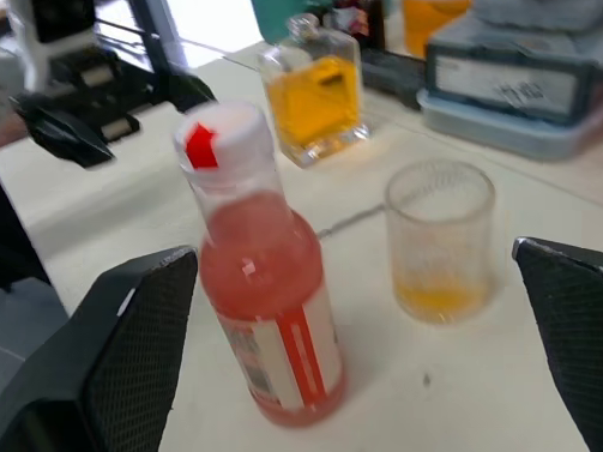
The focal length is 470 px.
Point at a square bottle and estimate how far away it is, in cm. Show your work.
Pixel: (315, 91)
Opposite edges: (296, 16), (335, 152)
Size in pixels = sqrt((335 - 296)**2 + (152 - 16)**2) = 141 px
Physical size ~ 14.3 cm
Depth = focal length * physical size / size in pixels = 470 * 14.3 / 141 = 47.7 cm
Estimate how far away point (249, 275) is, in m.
0.216
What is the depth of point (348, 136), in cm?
52.1
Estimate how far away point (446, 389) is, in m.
0.290
